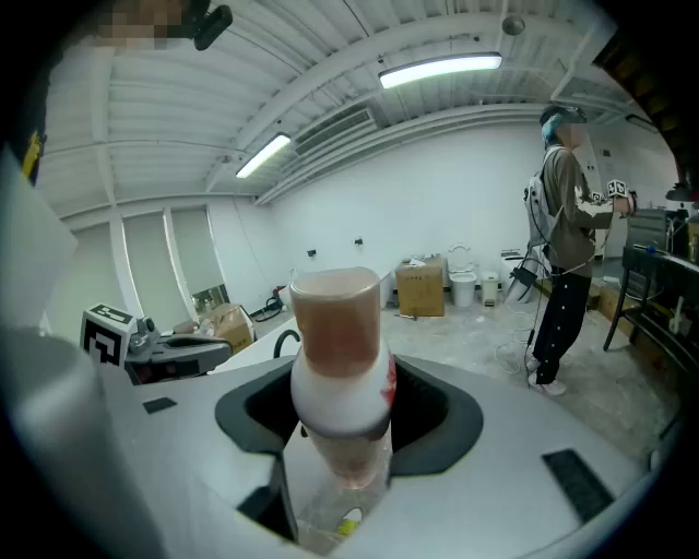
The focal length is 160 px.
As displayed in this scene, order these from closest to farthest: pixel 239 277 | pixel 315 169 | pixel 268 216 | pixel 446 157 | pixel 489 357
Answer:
pixel 489 357, pixel 446 157, pixel 315 169, pixel 239 277, pixel 268 216

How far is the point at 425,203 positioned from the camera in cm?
227.7

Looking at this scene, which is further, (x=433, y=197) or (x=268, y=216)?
(x=268, y=216)

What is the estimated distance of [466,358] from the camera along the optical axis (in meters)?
1.18

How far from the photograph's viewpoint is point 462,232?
2.15 m

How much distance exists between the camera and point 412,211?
94.80 inches

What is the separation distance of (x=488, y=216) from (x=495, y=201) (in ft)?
0.81

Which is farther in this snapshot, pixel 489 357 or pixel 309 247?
pixel 309 247

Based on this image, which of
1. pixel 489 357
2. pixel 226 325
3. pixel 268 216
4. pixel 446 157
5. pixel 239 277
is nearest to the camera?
pixel 489 357

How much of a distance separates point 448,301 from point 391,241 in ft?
4.31

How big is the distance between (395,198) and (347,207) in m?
0.89

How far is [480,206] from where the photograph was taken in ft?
6.30

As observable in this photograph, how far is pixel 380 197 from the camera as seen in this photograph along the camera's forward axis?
2566 millimetres

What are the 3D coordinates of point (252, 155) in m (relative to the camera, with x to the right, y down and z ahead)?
(-1.340, -1.677, 1.768)

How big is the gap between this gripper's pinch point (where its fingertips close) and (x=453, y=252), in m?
2.56

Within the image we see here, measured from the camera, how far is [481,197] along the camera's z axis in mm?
1870

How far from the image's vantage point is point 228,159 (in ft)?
5.89

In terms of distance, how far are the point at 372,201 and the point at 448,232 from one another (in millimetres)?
1318

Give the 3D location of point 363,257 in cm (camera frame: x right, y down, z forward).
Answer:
(23.7, -38.0, 304.4)

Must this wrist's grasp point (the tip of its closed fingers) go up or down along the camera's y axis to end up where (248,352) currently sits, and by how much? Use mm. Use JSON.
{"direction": "down", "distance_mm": 478}

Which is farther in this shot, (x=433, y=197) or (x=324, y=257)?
(x=324, y=257)

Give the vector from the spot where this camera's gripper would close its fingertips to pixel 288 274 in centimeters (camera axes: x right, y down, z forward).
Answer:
(-157.5, -12.8, 399.2)

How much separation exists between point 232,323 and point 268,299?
1.94 meters

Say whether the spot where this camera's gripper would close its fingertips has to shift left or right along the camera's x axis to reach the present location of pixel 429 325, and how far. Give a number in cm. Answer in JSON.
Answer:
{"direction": "right", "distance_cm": 94.6}

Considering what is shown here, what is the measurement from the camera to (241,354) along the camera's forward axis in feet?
3.18

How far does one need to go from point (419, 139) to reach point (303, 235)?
2.89 metres

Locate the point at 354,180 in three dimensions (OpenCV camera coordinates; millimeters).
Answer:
(70, -1710, 2671)
